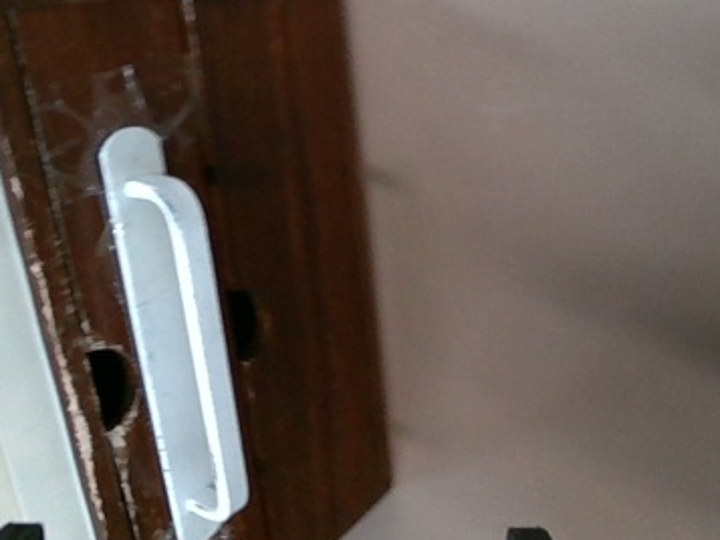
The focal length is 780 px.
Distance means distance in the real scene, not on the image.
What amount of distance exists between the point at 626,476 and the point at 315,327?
0.185 metres

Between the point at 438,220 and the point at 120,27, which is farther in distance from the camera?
the point at 438,220

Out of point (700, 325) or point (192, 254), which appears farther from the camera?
point (700, 325)

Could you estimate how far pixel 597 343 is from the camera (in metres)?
0.403

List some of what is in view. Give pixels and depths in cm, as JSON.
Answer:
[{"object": "white loop-shaped bar handle", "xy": [172, 339], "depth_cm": 35.2}]

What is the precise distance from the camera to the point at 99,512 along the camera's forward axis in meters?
0.346

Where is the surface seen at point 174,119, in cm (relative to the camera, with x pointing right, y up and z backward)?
(-8.3, 6.7, -34.4)

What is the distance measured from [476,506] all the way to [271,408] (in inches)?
6.33

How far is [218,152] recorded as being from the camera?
36.5cm

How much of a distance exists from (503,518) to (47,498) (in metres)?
0.279

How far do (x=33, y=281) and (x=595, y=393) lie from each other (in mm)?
282

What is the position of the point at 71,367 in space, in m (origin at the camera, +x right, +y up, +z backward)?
(-0.120, -0.041, -0.322)

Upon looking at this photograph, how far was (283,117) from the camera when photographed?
39.7 centimetres

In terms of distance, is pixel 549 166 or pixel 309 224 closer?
pixel 549 166

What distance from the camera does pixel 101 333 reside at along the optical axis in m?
0.332

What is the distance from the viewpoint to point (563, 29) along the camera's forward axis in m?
0.353

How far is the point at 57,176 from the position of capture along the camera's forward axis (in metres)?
0.303

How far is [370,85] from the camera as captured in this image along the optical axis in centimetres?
43.1
